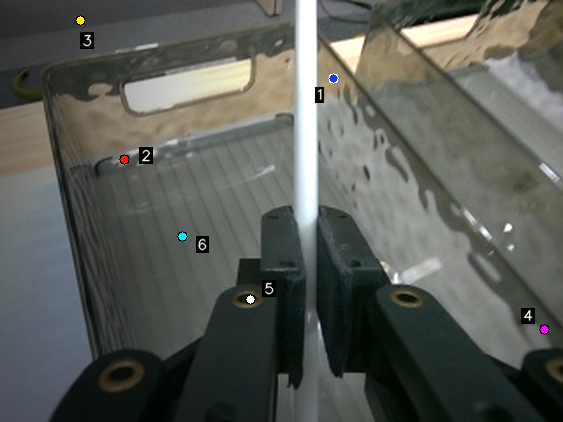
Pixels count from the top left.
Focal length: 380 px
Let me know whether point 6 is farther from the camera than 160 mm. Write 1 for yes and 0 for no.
1

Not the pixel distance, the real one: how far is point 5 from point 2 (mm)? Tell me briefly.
Around 217 mm, point to point.

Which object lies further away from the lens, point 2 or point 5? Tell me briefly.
Point 2, it's more distant.

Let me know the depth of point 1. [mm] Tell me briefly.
Its depth is about 227 mm.

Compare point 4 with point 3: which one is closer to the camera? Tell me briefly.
Point 4 is the nearer one.

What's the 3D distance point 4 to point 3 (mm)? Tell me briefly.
Best guess: 1826 mm.

